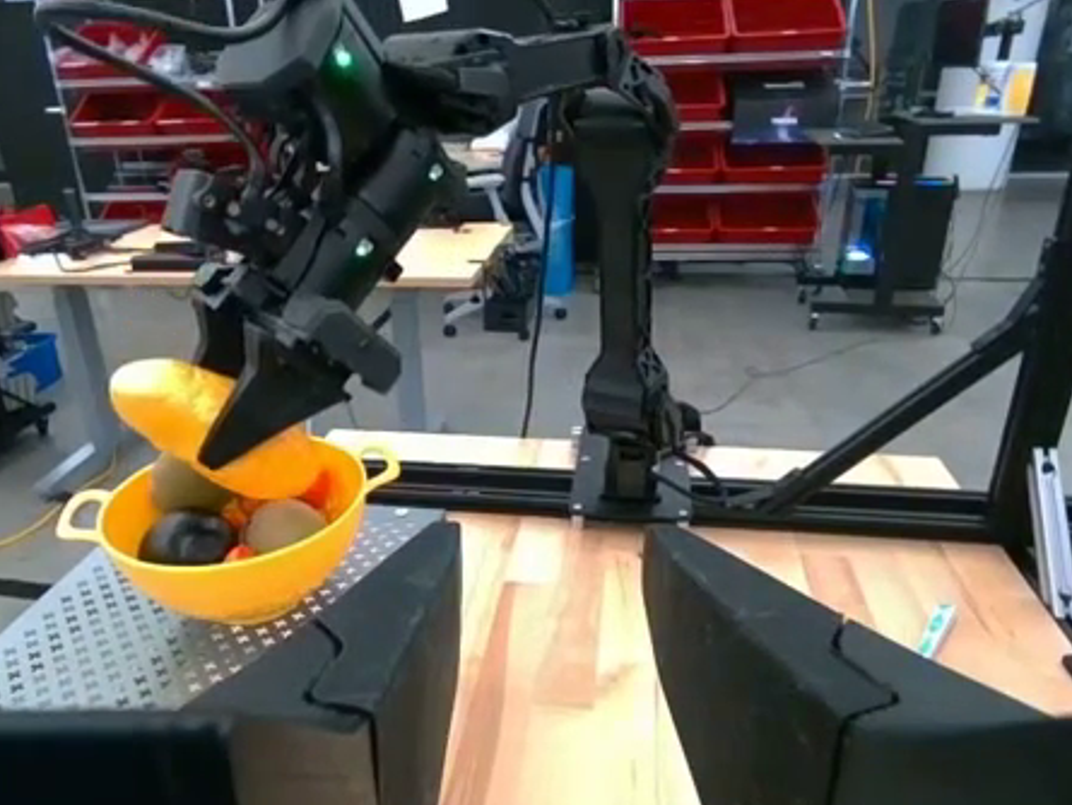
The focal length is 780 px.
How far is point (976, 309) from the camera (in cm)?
411.6
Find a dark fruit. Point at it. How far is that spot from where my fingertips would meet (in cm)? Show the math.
Where the fingertips would meet: at (557, 565), depth ≈ 11.0 cm
Dark fruit: at (193, 538), depth ≈ 43.5 cm
Forward = object depth - fingertip depth = 43.5 - 11.0 = 32.5 cm
Right of the fingertips ≈ -17.3 cm
Down from the fingertips ≈ 4.2 cm
Distance = √(forward² + right² + down²) = √(32.5² + (-17.3)² + 4.2²) = 37.1 cm
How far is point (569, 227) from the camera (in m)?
4.105
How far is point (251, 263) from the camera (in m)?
0.404
